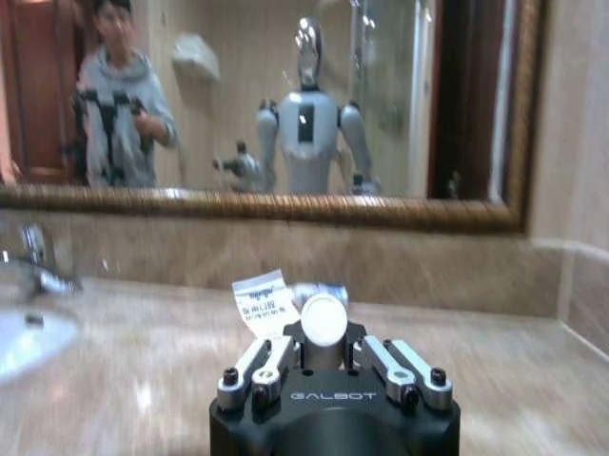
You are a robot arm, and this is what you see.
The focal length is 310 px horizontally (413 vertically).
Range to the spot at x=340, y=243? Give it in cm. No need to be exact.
About 67cm
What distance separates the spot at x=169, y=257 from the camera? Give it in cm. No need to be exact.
About 73cm
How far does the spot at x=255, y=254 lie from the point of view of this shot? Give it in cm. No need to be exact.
About 70cm
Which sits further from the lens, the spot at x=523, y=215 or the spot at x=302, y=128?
The spot at x=302, y=128
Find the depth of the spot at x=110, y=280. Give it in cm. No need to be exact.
About 77cm
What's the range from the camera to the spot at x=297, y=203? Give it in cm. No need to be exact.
About 66cm
